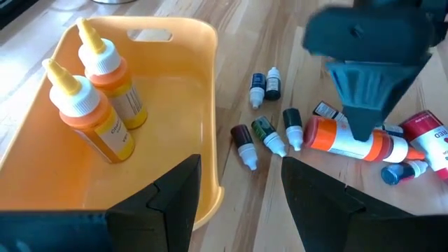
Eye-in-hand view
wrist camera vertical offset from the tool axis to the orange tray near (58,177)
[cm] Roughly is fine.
down: 5 cm
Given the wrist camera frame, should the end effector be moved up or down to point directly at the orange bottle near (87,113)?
up
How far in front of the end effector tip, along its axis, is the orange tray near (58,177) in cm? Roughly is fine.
approx. 7 cm
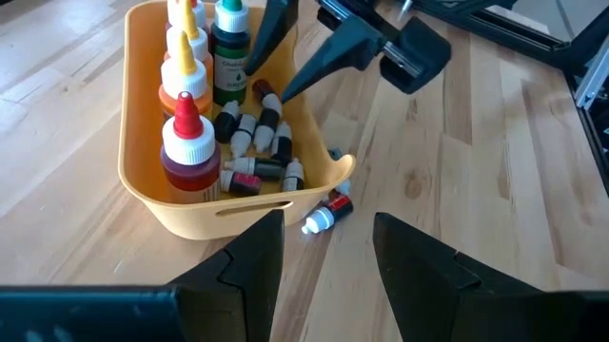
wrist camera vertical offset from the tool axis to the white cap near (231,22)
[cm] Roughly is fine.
up: 8 cm
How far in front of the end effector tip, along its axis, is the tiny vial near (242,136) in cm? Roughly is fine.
approx. 17 cm
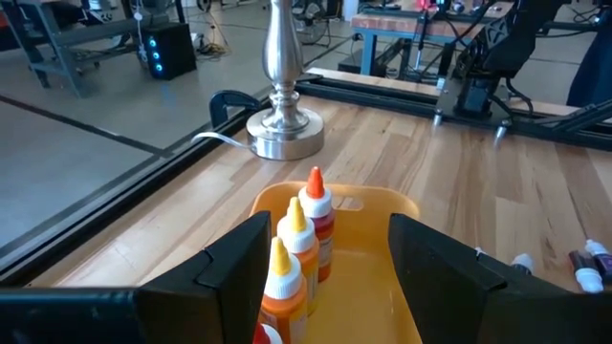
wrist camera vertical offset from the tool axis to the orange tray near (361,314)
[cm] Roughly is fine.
down: 15 cm
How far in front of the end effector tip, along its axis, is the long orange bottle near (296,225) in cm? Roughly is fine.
approx. 10 cm
